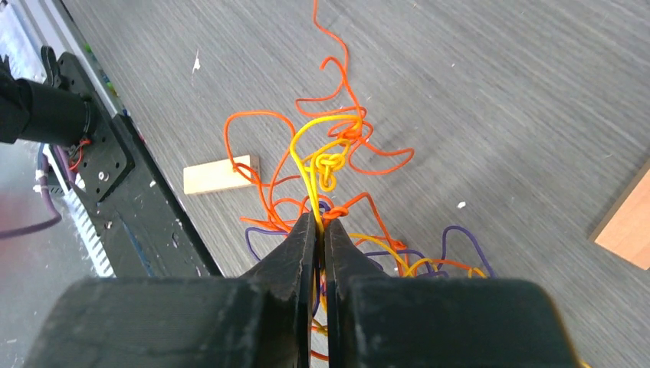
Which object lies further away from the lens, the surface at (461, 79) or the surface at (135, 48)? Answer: The surface at (135, 48) sits farther back.
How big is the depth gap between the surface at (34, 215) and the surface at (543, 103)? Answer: 0.218 m.
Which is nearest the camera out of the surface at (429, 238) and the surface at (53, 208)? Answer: The surface at (429, 238) is the nearer one.
